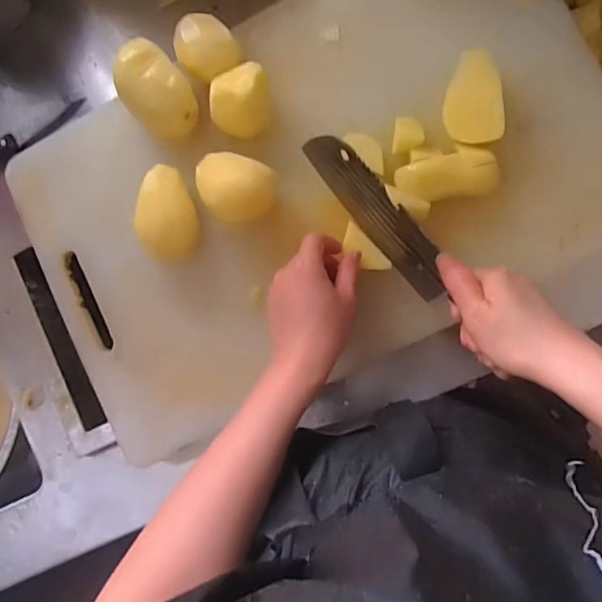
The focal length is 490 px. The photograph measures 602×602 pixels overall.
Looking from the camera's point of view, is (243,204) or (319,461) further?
(243,204)

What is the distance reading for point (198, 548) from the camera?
11.90 inches

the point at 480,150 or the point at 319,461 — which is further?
the point at 480,150

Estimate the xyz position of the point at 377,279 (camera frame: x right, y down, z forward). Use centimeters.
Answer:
(6.6, -1.9, 42.7)

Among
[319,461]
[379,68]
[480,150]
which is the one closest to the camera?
[319,461]

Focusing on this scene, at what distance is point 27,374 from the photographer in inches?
20.90

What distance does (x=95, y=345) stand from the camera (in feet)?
1.585

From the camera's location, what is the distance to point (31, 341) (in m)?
0.520

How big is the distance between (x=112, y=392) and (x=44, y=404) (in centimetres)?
10.2

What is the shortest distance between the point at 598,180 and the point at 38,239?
0.522 m

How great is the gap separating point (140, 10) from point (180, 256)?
36.9 centimetres

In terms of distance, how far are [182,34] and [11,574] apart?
0.573m

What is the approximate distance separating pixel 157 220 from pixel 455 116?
267mm

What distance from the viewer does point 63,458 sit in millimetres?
524

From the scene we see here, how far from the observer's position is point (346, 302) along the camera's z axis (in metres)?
0.381

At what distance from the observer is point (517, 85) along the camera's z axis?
428 mm

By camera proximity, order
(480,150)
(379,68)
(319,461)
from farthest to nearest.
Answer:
(379,68) > (480,150) > (319,461)

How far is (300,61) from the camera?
1.484 ft

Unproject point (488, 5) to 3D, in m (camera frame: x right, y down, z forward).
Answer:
(0.164, -0.259, 0.433)

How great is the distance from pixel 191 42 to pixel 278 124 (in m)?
0.102

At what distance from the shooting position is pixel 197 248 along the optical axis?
44.9 centimetres

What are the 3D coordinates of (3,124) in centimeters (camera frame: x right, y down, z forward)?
(-32.3, -19.2, 53.7)

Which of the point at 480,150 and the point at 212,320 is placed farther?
the point at 212,320
